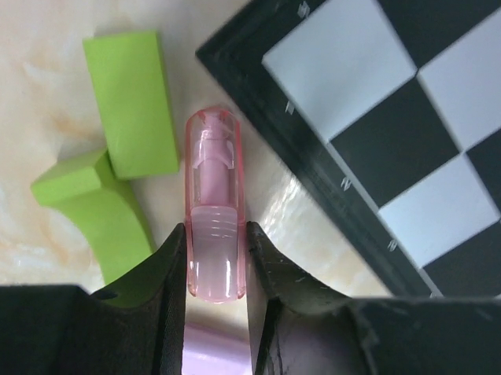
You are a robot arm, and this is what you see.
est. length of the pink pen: 7.7cm
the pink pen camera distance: 12.9cm
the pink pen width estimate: 2.3cm
